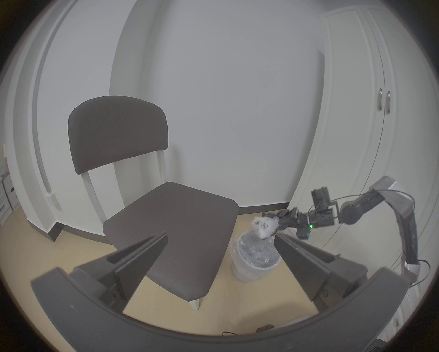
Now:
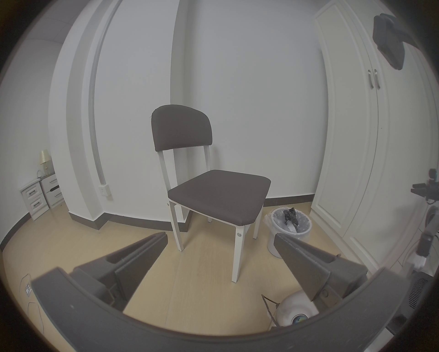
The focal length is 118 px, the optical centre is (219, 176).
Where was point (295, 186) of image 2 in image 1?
[266, 195]
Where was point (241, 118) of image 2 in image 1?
[212, 114]
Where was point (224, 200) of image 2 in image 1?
[168, 253]
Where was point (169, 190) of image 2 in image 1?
[104, 221]
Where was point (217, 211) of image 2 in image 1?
[156, 275]
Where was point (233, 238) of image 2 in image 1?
hidden
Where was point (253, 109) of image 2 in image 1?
[229, 105]
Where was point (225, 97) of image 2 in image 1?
[194, 85]
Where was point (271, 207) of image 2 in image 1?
[239, 216]
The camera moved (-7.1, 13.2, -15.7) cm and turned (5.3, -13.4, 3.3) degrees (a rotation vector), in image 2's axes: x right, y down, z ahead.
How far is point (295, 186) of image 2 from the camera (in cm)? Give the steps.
In image 1: (266, 195)
Lens distortion: too large to triangulate
Depth by eye ≈ 102.1 cm
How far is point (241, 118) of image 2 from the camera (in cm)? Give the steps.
In image 1: (212, 114)
Lens distortion: small
Without the rotation = (212, 114) rotated by (-5.3, 13.4, -3.3) degrees = (236, 127)
Disparity in y = 127 − 118 = 9 px, too small to triangulate
Depth by eye ≈ 81.7 cm
